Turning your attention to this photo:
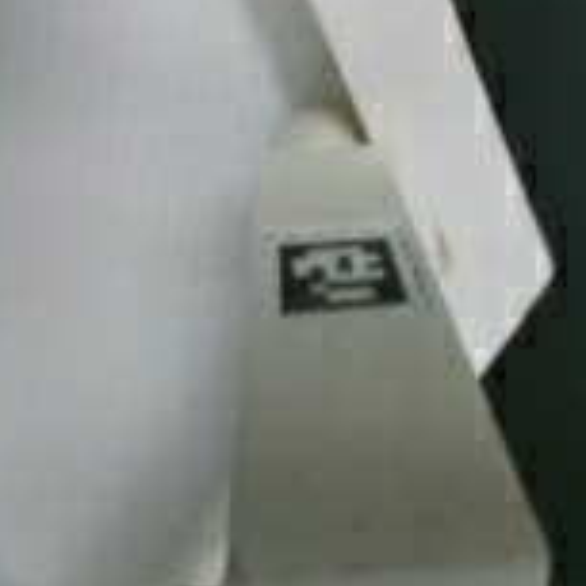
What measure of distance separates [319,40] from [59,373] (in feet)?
0.321

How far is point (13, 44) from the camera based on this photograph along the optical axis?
0.172 metres

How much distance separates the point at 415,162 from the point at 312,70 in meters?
0.036

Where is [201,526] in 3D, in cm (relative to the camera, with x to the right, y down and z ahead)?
(-3.0, 4.3, 19.9)

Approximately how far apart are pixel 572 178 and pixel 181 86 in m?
0.122

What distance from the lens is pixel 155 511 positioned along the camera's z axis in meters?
0.201

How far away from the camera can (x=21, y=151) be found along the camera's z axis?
6.99 inches

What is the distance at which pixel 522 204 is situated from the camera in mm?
164

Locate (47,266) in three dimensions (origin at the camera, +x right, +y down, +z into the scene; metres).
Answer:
(-0.072, -0.004, 0.184)

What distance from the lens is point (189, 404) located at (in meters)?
0.195

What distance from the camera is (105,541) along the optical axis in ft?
0.663

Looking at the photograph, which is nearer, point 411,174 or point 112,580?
point 411,174

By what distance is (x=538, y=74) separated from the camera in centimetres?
18.1

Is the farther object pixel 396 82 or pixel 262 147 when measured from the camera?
pixel 262 147

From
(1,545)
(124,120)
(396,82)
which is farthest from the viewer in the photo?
(1,545)

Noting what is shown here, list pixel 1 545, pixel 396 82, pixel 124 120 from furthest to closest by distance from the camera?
pixel 1 545 > pixel 124 120 > pixel 396 82

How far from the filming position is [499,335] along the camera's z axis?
17.0 centimetres

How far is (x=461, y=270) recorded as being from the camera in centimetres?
16.6

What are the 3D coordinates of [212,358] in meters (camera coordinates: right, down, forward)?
(-0.025, 0.012, 0.193)

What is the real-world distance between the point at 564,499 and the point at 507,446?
0.026 m

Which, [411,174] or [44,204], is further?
[44,204]

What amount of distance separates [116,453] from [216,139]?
0.066 m

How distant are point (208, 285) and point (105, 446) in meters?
0.045
